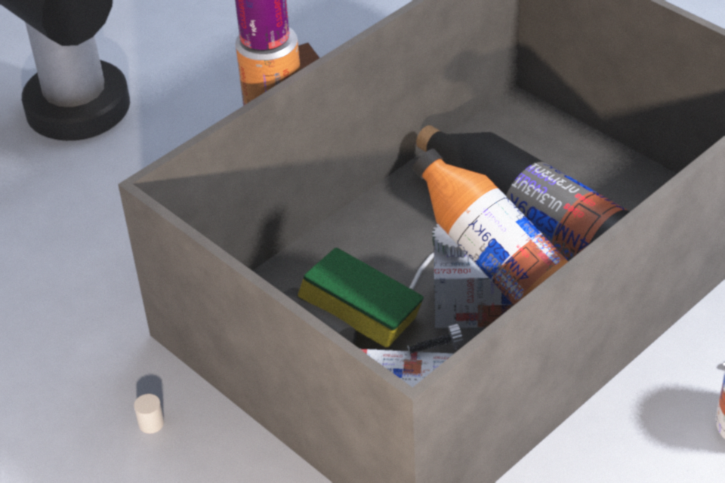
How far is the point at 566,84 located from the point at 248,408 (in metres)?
0.596

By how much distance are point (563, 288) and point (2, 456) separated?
0.590 metres

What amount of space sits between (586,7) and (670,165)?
213mm

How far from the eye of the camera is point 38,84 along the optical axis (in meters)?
1.874

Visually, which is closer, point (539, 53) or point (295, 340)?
point (295, 340)

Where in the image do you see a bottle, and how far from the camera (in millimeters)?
(488, 227), 1444 millimeters

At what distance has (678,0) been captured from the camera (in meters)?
2.004

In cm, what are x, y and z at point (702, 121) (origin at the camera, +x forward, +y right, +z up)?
(167.2, 38.4, 13.5)

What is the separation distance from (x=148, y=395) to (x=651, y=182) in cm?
64.5

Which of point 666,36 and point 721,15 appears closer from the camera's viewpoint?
point 666,36

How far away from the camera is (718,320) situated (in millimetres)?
1583

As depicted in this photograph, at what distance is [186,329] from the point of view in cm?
151.9

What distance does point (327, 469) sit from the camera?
4.737 feet

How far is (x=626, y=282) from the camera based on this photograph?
56.60 inches

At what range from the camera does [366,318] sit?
5.043 feet

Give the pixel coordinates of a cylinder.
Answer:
(149, 413)

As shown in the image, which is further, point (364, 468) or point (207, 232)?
point (207, 232)

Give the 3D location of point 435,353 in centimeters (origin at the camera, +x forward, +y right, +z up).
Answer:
(147.4, 7.2, -11.2)

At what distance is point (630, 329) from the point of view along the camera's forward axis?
4.925ft
